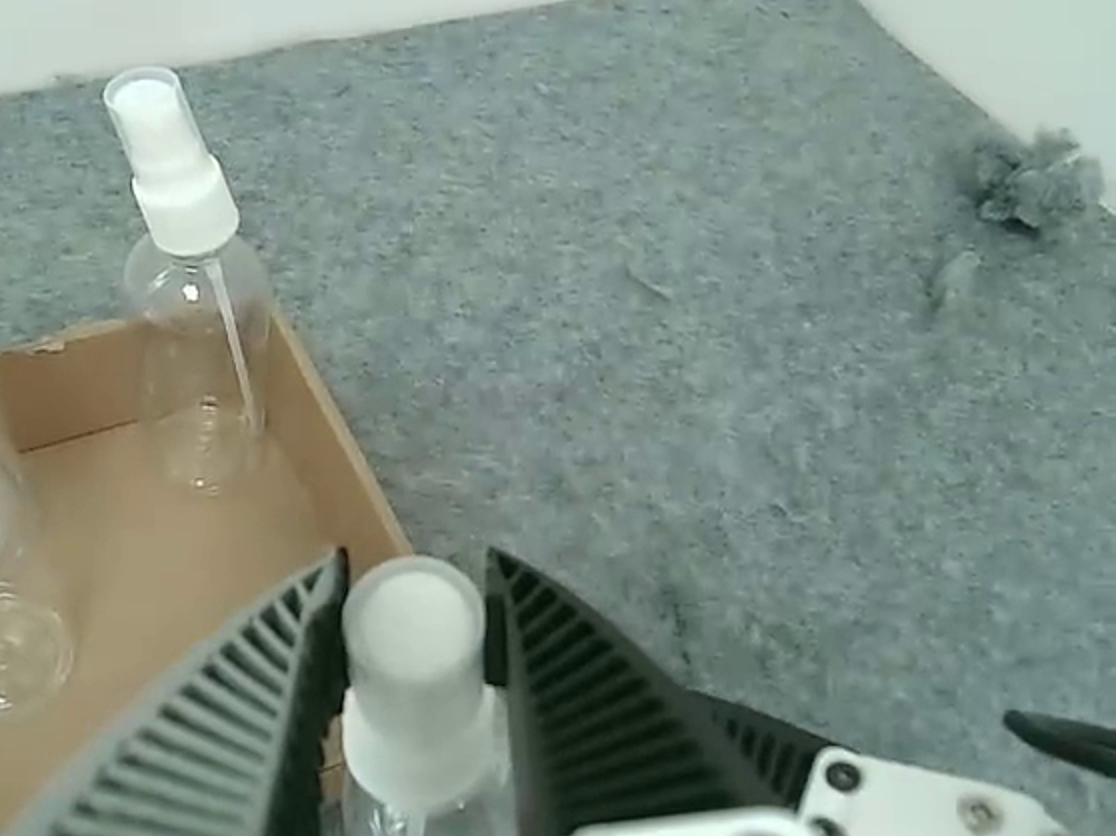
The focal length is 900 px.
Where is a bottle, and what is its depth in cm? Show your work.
Location: (199, 293)
Edge pixels: (124, 288), (262, 269)
Size in pixels = √((262 - 124)² + (288 - 269)²) = 139 px
True size ≈ 5.1 cm
Distance = focal length × true size / size in pixels = 900 × 5.1 / 139 = 33.0 cm
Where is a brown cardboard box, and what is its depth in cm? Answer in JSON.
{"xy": [163, 563], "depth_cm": 38.6}
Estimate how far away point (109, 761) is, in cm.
8.8
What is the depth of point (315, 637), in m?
0.11
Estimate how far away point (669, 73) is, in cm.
59.1
